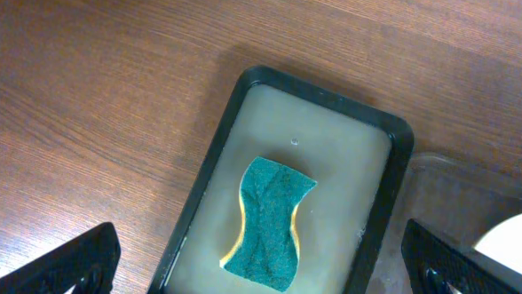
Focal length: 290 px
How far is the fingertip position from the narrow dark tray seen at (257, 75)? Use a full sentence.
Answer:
Distance from the claw tips to the narrow dark tray seen at (257, 75) is estimated at 24.3 cm.
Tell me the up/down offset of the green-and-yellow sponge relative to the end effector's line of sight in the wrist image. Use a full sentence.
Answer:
In the wrist view, the vertical jog that puts the tool tip in line with the green-and-yellow sponge is 15.5 cm down.
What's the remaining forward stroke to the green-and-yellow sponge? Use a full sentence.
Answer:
The remaining forward travel before the fingers are even with the green-and-yellow sponge is 12.5 cm.
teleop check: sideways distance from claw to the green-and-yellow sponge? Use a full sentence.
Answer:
I need to move sideways to line up with the green-and-yellow sponge, and the move is 0.1 cm to the right.
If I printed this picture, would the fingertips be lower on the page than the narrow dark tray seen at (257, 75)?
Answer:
Yes.
